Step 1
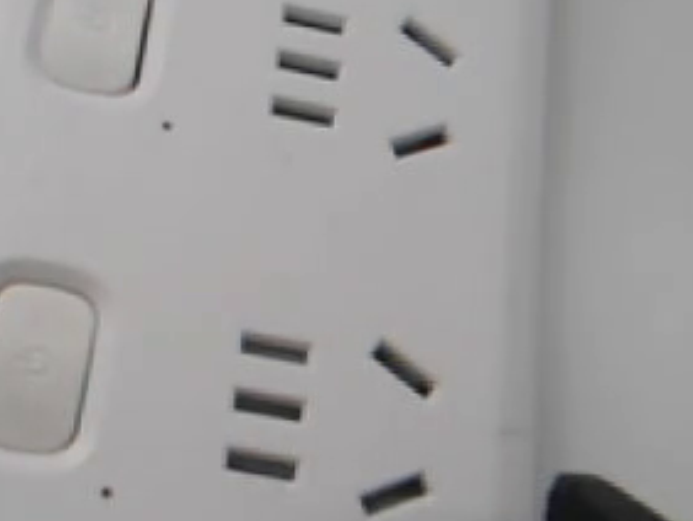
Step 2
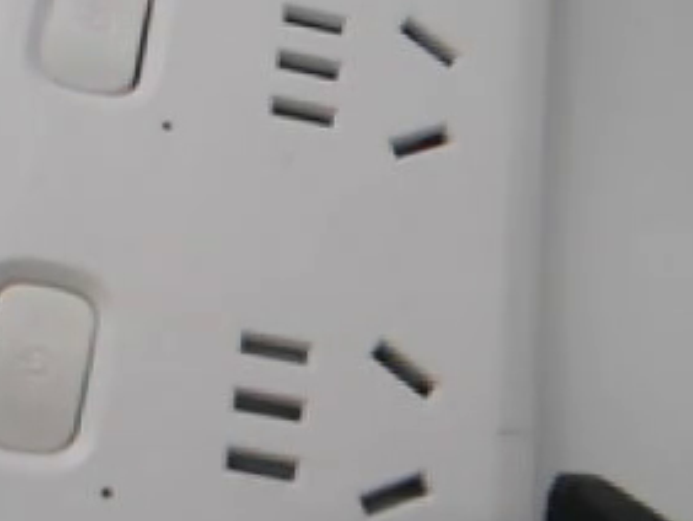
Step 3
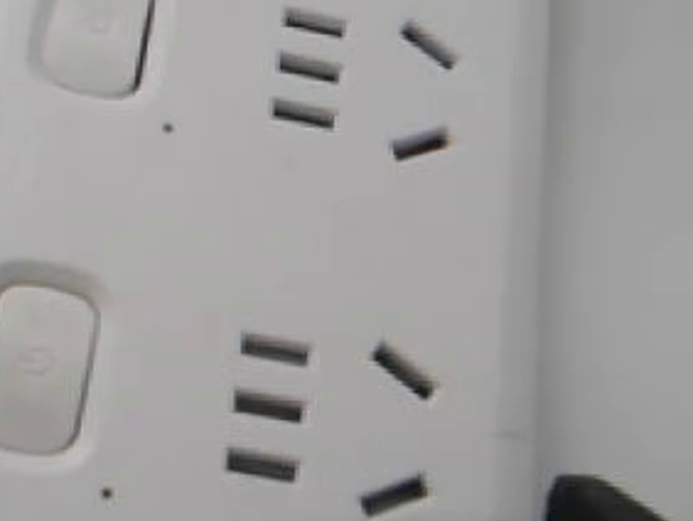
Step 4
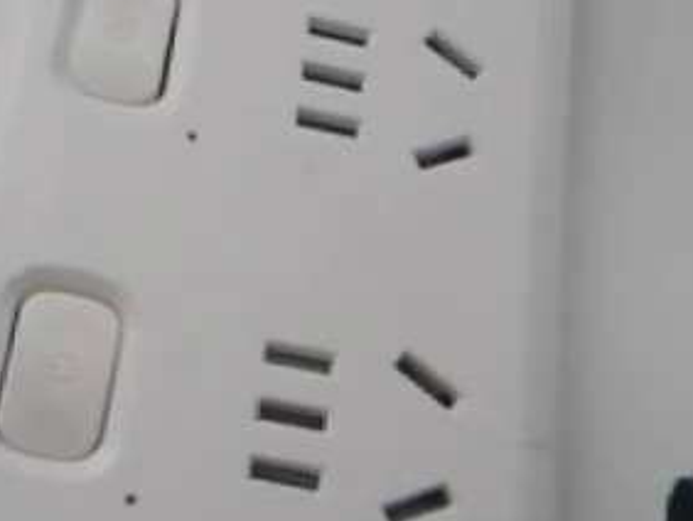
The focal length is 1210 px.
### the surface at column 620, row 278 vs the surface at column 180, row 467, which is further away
surface at column 620, row 278

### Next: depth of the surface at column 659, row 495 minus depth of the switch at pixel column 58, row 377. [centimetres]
5.0

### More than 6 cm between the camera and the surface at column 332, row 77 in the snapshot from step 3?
Yes.

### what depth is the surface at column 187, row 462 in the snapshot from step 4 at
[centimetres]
12.1

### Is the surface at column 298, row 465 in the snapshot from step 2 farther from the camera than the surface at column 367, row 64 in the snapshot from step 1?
No.

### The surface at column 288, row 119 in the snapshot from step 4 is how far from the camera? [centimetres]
14.0

